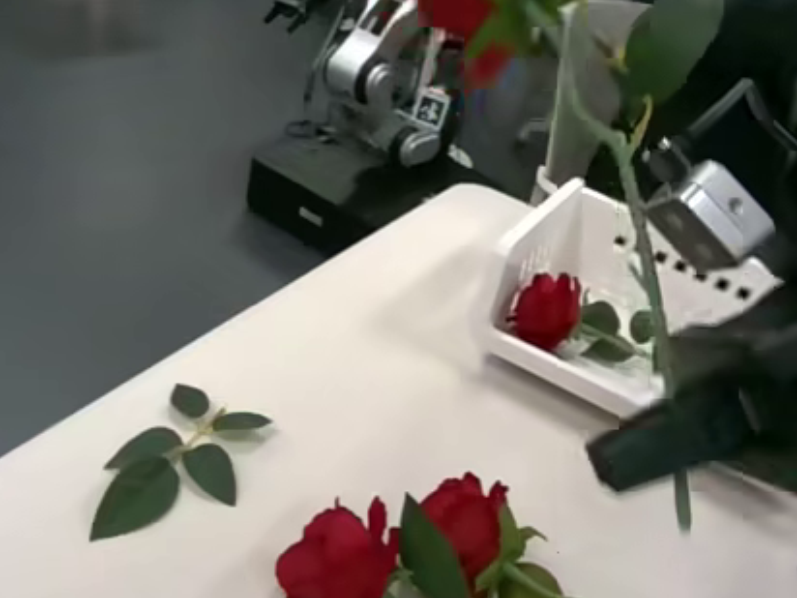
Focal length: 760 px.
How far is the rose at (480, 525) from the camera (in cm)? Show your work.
Physical size ≈ 6.0 cm
Opposite edges: (452, 478), (498, 554)
Apparent size = sqrt((498 - 452)^2 + (554 - 478)^2) = 89 px
Distance from the camera = focal length * physical size / apparent size = 760 * 6.0 / 89 = 51.2 cm
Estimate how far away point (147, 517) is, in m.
0.515
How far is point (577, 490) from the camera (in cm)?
63.5
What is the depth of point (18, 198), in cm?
226.0
